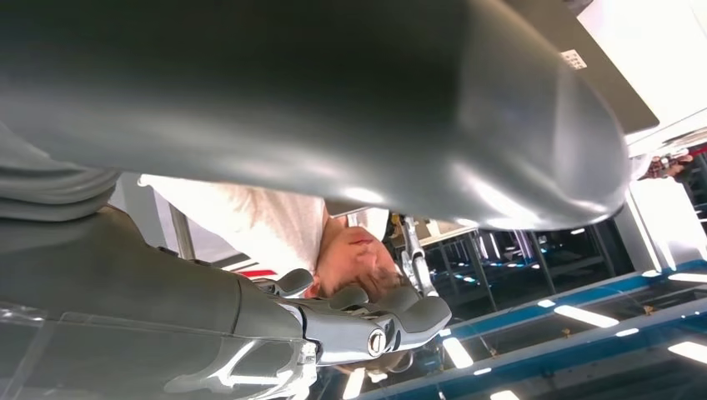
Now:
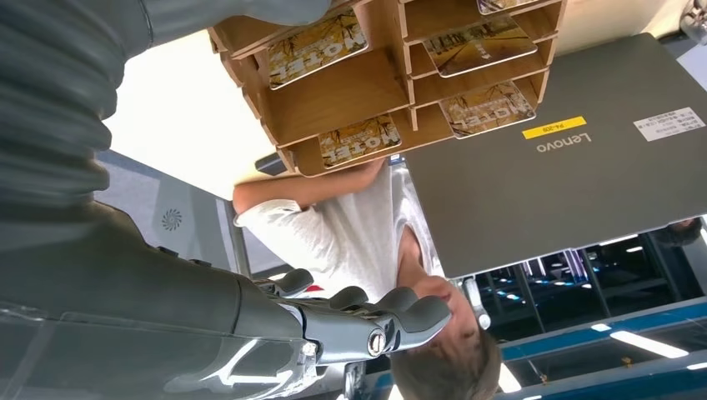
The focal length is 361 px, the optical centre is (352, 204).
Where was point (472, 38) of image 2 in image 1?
out of view
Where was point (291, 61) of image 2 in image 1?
out of view
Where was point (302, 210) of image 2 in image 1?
hidden
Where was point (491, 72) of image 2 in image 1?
out of view
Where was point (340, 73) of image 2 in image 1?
out of view
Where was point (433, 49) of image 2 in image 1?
out of view
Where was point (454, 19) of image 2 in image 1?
out of view
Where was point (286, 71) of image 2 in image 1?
out of view
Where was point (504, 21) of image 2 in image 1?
out of view
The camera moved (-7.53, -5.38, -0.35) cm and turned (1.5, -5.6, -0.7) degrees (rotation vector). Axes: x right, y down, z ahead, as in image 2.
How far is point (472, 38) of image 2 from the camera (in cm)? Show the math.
In image 1: out of view, so can't triangulate
Depth by eye ≈ 19.2 cm
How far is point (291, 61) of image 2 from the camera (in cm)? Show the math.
In image 1: out of view, so can't triangulate
Depth by eye ≈ 18.0 cm
